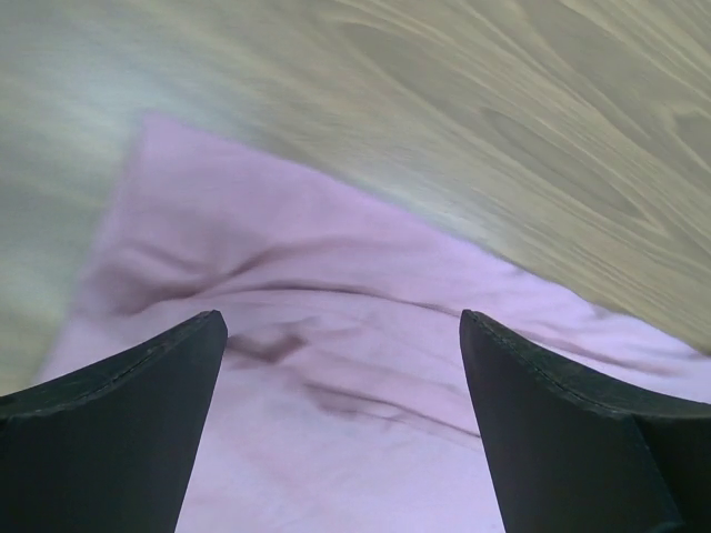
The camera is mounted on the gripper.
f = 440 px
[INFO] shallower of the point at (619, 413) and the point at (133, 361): The point at (619, 413).
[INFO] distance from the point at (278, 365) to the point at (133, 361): 150mm.
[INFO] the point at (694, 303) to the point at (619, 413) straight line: 366mm.
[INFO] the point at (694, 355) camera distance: 357mm.
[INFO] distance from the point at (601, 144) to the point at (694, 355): 207mm.
